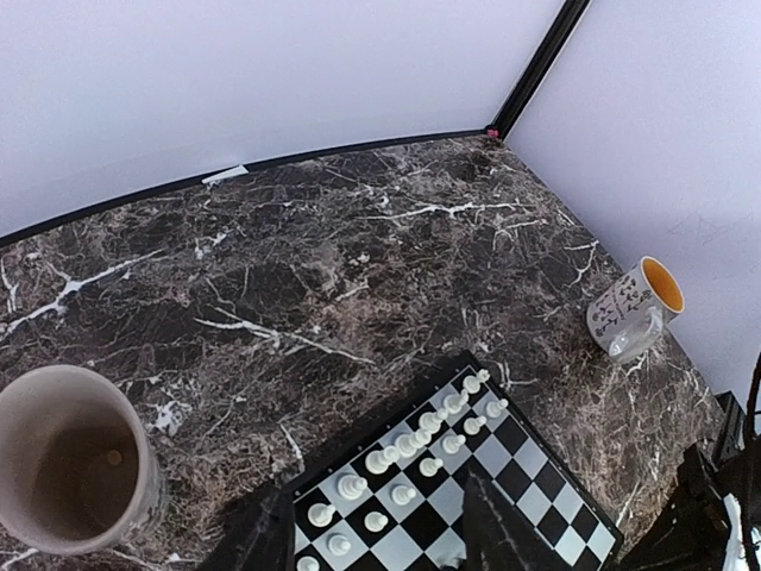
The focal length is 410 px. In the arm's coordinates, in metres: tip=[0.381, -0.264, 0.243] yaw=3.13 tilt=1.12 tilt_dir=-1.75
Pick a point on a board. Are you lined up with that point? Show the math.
Board: pixel (421, 538)
Going straight down, the gripper lands at: (280, 538)
Offset right in the image ≈ 0.108 m
Offset up in the image ≈ 0.003 m
Image right, in the arm's axes = (cos(yaw), sin(yaw)) = (cos(3.13), sin(3.13)) = (-1.000, 0.012)
Image up, in the arm's axes = (-sin(yaw), cos(yaw)) = (-0.012, -1.000)
Move = offset right × image right + offset up × image up = 0.108 × (-1.000, 0.012) + 0.003 × (-0.012, -1.000) = (-0.108, -0.002) m
New position = tip + move = (0.381, -0.264) + (-0.108, -0.002) = (0.273, -0.266) m
Length of the move = √((-0.108)² + (-0.002)²) = 0.108 m
Lined up (within 0.02 m)? 0.108 ≥ 0.02, so no
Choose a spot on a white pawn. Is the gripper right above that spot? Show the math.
White pawn: pixel (453, 443)
Going straight down, the gripper lands at: (280, 538)
Offset right in the image ≈ 0.133 m
Offset up in the image ≈ 0.082 m
Image right, in the arm's axes = (cos(yaw), sin(yaw)) = (cos(3.13), sin(3.13)) = (-1.000, 0.012)
Image up, in the arm's axes = (-sin(yaw), cos(yaw)) = (-0.012, -1.000)
Move = offset right × image right + offset up × image up = 0.133 × (-1.000, 0.012) + 0.082 × (-0.012, -1.000) = (-0.134, -0.080) m
New position = tip + move = (0.381, -0.264) + (-0.134, -0.080) = (0.247, -0.344) m
Length of the move = √((-0.134)² + (-0.080)²) = 0.156 m
Lined up (within 0.02 m)? 0.156 ≥ 0.02, so no
